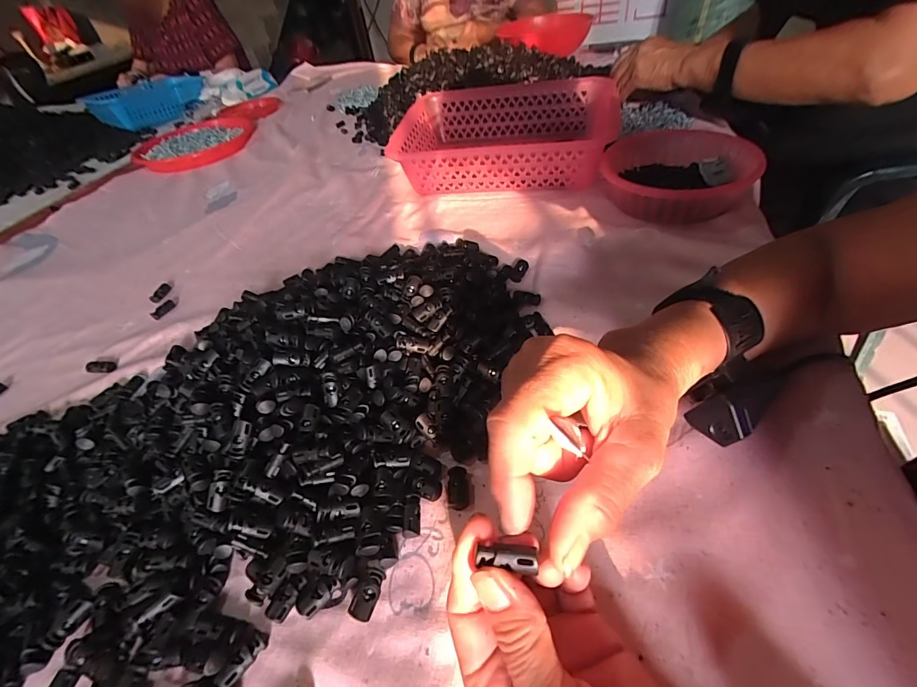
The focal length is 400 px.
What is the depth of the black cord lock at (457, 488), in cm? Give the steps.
Edges: (459, 466), (459, 511)
True size ≈ 3.1 cm
Size in pixels = 511 - 466 = 45 px
Distance from the camera = focal length · true size / size in pixels = 400 · 3.1 / 45 = 27.6 cm
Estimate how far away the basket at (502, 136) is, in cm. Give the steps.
Edges: (384, 149), (621, 127)
True size ≈ 36.1 cm
Size in pixels = √((621 - 384)² + (149 - 127)²) = 238 px
Distance from the camera = focal length · true size / size in pixels = 400 · 36.1 / 238 = 60.7 cm
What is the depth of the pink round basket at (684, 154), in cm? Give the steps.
Edges: (599, 170), (765, 170)
True size ≈ 20.4 cm
Size in pixels = 765 - 599 = 166 px
Distance from the camera = focal length · true size / size in pixels = 400 · 20.4 / 166 = 49.2 cm
